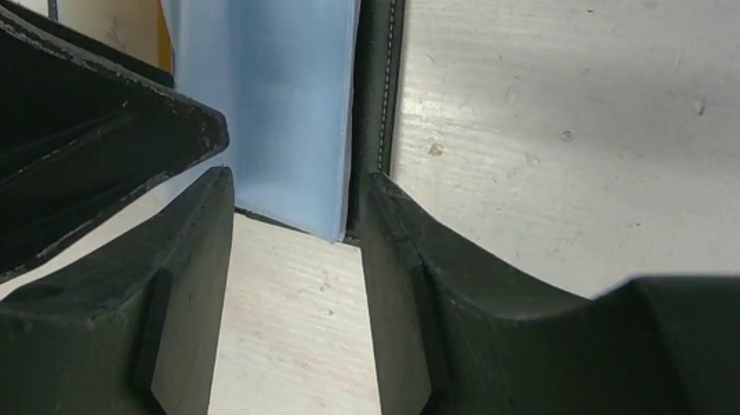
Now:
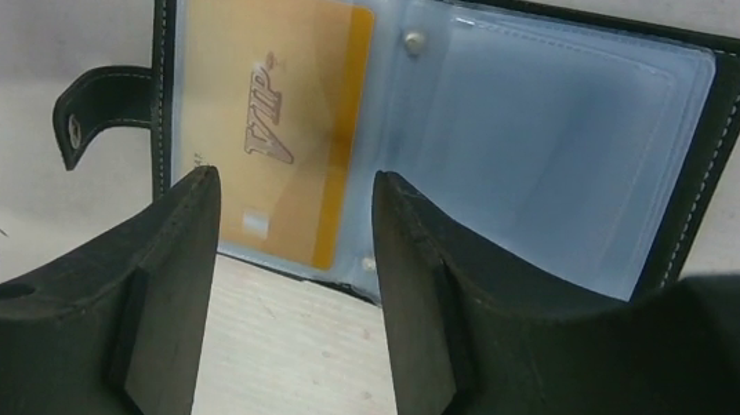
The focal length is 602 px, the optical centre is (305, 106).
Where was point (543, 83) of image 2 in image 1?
[273, 14]
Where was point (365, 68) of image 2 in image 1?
[169, 18]
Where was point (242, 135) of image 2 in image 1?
hidden
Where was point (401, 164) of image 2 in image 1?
[202, 86]
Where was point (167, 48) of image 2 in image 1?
[55, 22]
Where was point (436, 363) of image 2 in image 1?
on the gripper
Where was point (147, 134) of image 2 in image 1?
hidden
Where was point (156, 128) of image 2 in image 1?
hidden
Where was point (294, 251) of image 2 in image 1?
hidden
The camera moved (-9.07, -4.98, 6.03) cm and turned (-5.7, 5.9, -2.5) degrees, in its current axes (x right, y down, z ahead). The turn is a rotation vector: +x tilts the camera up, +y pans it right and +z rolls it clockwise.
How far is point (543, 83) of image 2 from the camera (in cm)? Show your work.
Same point in image 1: (273, 14)
Lens distortion: small
Corrected for the turn = (273, 14) rotated by (5.7, -5.9, 2.5) degrees = (214, -53)
Disparity in x = 214 - 543 = -329 px
Pixels from centre = 214 - 305 = -91 px
Depth = (focal length × move right - pixels from centre × move ahead) / disparity = (602 × (-9.07) - (-91) × 6.03) / (-329) = (-5460.14 - (-548.73)) / (-329) = -4911.41 / (-329) = 14.9 cm
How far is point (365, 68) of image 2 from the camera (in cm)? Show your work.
Same point in image 1: (169, 18)
Lens distortion: small
Corrected for the turn = (169, 18) rotated by (5.7, -5.9, 2.5) degrees = (104, -55)
Disparity in x = 104 - 365 = -261 px
Pixels from centre = 104 - 305 = -201 px
Depth = (focal length × move right - pixels from centre × move ahead) / disparity = (602 × (-9.07) - (-201) × 6.03) / (-261) = (-5460.14 - (-1212.03)) / (-261) = -4248.11 / (-261) = 16.3 cm
